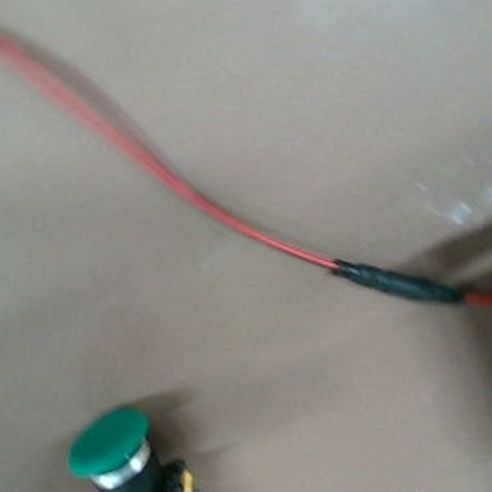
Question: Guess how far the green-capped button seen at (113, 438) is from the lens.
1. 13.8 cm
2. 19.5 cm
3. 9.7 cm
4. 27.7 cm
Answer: 4. 27.7 cm

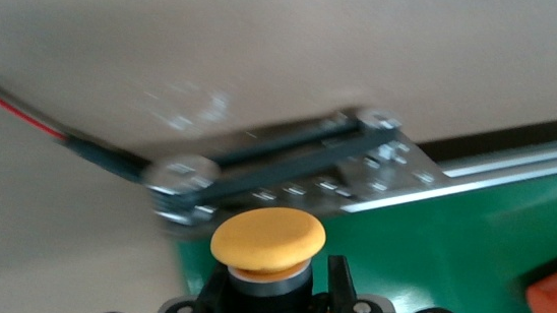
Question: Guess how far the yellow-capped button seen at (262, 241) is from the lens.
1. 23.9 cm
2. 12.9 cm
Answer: 2. 12.9 cm

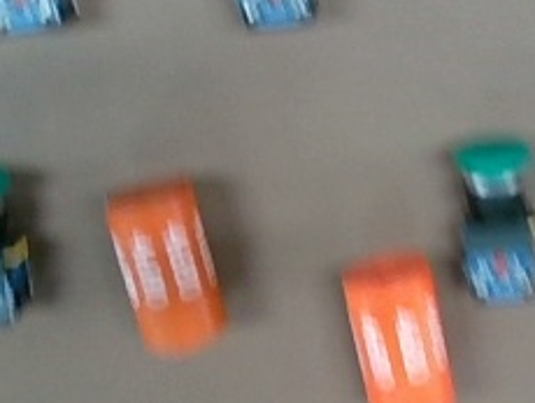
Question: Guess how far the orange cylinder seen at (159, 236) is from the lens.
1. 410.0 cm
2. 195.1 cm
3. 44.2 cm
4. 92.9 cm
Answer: 3. 44.2 cm

